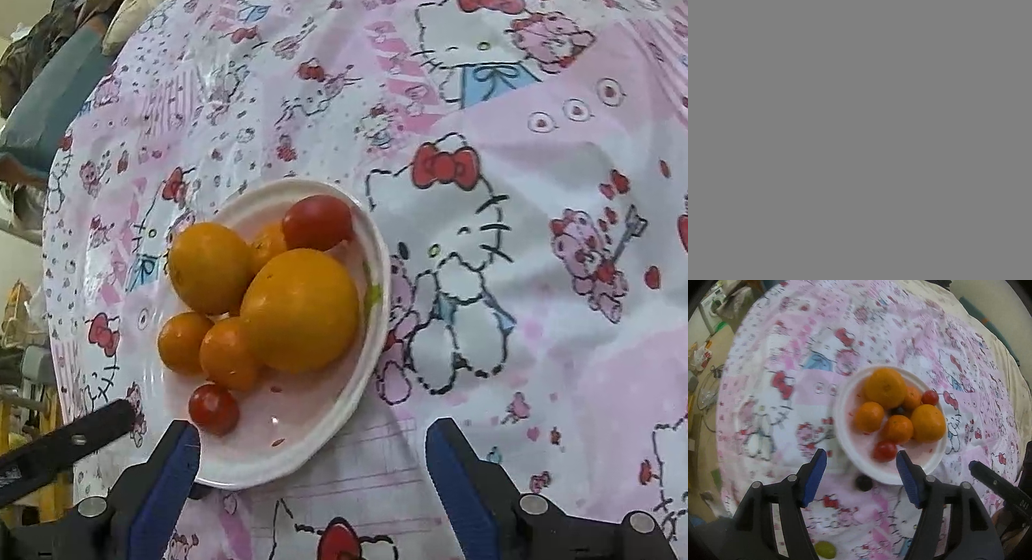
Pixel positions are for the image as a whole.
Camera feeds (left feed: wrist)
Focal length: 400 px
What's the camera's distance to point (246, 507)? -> 205 mm
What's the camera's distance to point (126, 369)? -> 302 mm
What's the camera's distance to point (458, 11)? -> 243 mm
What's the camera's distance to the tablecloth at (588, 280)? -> 151 mm
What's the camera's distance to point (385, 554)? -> 150 mm
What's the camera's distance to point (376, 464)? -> 169 mm
